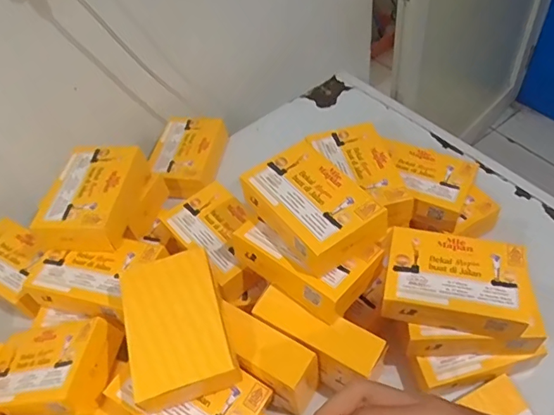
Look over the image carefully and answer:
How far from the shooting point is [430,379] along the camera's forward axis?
0.578 metres

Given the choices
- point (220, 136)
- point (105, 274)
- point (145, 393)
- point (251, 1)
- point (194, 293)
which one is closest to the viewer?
point (145, 393)

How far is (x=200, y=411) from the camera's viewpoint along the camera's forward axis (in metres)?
0.551

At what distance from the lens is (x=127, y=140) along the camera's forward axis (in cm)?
96.3

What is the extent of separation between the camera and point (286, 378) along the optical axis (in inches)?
21.49

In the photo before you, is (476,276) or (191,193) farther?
(191,193)

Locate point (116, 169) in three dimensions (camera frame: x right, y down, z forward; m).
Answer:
(-0.231, -0.055, 0.736)

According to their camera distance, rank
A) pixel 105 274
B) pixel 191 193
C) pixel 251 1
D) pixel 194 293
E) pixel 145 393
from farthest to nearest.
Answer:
1. pixel 251 1
2. pixel 191 193
3. pixel 105 274
4. pixel 194 293
5. pixel 145 393

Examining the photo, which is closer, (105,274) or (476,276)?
(476,276)

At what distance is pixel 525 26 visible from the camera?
2.361 m

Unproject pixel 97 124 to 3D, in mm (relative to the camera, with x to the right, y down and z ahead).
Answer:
(-320, -150, 917)

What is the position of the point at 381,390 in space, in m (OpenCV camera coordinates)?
(0.069, 0.121, 0.323)

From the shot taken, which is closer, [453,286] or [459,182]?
[453,286]

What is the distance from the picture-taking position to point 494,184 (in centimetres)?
83.1

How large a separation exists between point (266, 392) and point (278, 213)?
0.678ft

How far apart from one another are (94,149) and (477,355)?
619mm

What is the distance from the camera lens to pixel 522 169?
2113 millimetres

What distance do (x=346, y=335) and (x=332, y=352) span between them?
25 millimetres

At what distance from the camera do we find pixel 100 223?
0.674 metres

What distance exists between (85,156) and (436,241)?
0.527m

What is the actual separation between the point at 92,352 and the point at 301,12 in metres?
0.859

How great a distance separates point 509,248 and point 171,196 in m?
0.556

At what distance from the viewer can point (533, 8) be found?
2.264 metres
